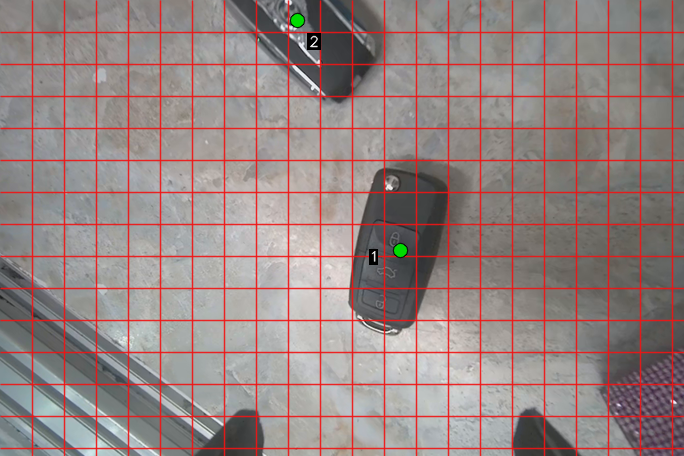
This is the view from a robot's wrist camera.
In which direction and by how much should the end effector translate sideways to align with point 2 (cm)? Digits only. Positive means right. -4
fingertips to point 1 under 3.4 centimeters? Nope
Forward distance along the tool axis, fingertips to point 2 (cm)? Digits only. 10
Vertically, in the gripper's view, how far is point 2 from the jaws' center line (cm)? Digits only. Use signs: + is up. 10
